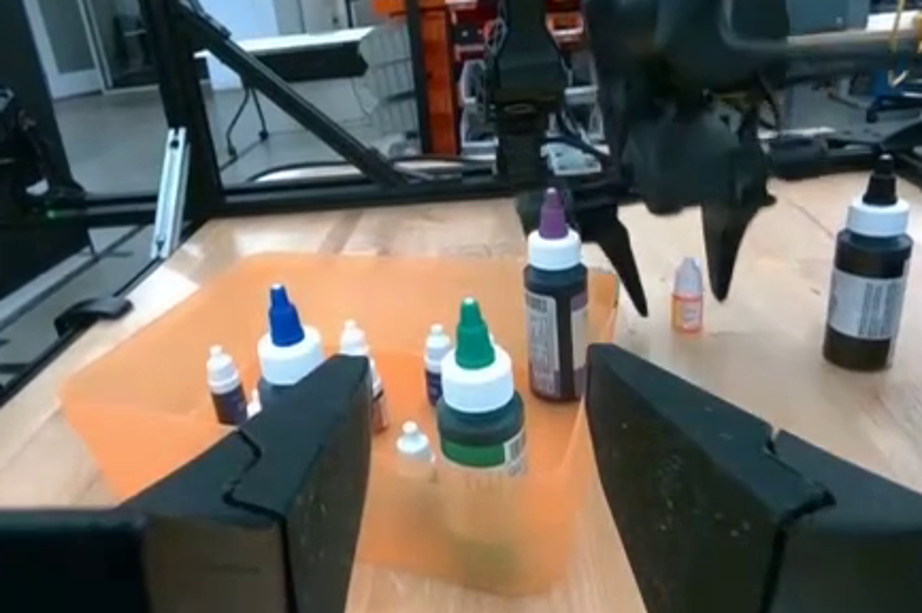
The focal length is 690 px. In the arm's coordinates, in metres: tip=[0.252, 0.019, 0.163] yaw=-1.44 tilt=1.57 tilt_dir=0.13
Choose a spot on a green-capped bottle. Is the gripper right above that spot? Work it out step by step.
Green-capped bottle: at (473, 396)
Where the gripper would land: below the image
Error right in the image ≈ 0.003 m
Error up in the image ≈ 0.128 m
Image right, in the arm's axes = (cos(yaw), sin(yaw)) = (cos(-1.44), sin(-1.44)) = (0.130, -0.991)
Image up, in the arm's axes = (-sin(yaw), cos(yaw)) = (0.991, 0.130)
Move = error right × image right + error up × image up = 0.003 × (0.130, -0.991) + 0.128 × (0.991, 0.130) = (0.127, 0.014) m
Target = tip + move = (0.252, 0.019) + (0.127, 0.014) = (0.379, 0.033) m
Length of the move = √(0.127² + 0.014²) = 0.128 m
Lined up (within 0.02 m)? 0.128 ≥ 0.02, so no
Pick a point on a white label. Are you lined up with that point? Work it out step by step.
White label: at (865, 288)
Where the gripper would land: below the image
Error right in the image ≈ 0.223 m
Error up in the image ≈ 0.247 m
Image right, in the arm's axes = (cos(yaw), sin(yaw)) = (cos(-1.44), sin(-1.44)) = (0.130, -0.991)
Image up, in the arm's axes = (-sin(yaw), cos(yaw)) = (0.991, 0.130)
Move = error right × image right + error up × image up = 0.223 × (0.130, -0.991) + 0.247 × (0.991, 0.130) = (0.274, -0.189) m
Target = tip + move = (0.252, 0.019) + (0.274, -0.189) = (0.526, -0.170) m
Length of the move = √(0.274² + (-0.189)²) = 0.333 m
Lined up (within 0.02 m)? 0.333 ≥ 0.02, so no
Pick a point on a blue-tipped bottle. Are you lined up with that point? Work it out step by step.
Blue-tipped bottle: at (288, 343)
Where the gripper would land: below the image
Error right in the image ≈ -0.073 m
Error up in the image ≈ 0.170 m
Image right, in the arm's axes = (cos(yaw), sin(yaw)) = (cos(-1.44), sin(-1.44)) = (0.130, -0.991)
Image up, in the arm's axes = (-sin(yaw), cos(yaw)) = (0.991, 0.130)
Move = error right × image right + error up × image up = -0.073 × (0.130, -0.991) + 0.170 × (0.991, 0.130) = (0.159, 0.094) m
Target = tip + move = (0.252, 0.019) + (0.159, 0.094) = (0.411, 0.113) m
Length of the move = √(0.159² + 0.094²) = 0.185 m
Lined up (within 0.02 m)? 0.185 ≥ 0.02, so no
